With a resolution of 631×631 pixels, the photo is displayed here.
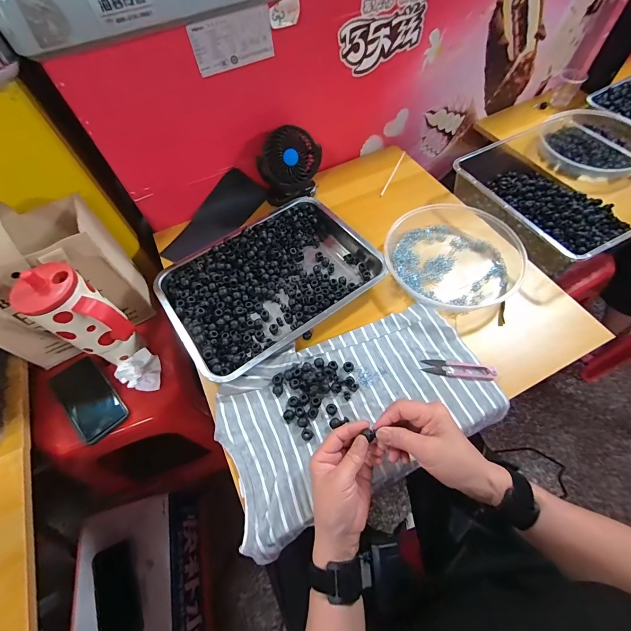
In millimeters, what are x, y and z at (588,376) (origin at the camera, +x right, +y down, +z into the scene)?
(836, 188, 993)

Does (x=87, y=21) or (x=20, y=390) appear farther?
(x=20, y=390)

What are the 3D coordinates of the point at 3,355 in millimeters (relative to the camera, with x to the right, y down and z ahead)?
(-546, 70, 567)

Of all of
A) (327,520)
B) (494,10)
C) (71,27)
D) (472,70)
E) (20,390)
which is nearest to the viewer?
(327,520)

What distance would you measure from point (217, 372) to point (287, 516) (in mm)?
213

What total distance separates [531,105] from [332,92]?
652mm

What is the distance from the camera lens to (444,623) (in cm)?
36.9

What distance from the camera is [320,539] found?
1.171 ft

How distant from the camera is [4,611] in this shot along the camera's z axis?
425 millimetres

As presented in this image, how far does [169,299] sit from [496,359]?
0.591 m

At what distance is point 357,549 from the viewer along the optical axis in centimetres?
36.1

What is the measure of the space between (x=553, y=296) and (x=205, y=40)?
672mm

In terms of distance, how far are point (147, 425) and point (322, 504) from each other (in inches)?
15.49

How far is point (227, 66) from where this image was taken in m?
0.513

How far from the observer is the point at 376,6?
0.541 m

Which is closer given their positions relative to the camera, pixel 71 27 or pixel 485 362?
pixel 71 27

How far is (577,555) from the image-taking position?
316mm

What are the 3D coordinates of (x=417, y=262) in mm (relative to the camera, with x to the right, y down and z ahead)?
(182, -94, 579)

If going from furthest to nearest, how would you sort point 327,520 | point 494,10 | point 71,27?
point 494,10, point 71,27, point 327,520

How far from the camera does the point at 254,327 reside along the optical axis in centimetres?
53.2

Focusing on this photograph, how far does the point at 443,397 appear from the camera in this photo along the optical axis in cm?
46.3

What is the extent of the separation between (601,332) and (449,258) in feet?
0.831
